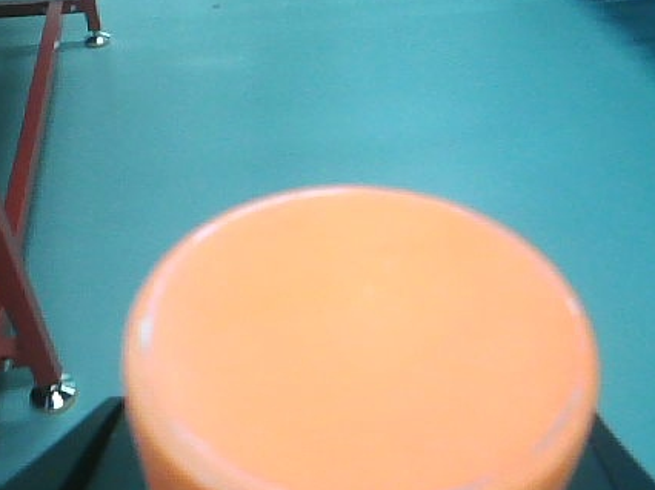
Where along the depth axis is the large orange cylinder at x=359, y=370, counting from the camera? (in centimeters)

8.0 centimeters

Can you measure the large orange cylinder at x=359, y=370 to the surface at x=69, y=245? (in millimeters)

1674 millimeters

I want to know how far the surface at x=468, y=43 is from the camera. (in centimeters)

229.7 centimeters

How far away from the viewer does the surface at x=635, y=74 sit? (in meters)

2.189 meters

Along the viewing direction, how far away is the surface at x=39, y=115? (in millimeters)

1786 millimeters

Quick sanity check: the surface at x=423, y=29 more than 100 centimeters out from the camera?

yes

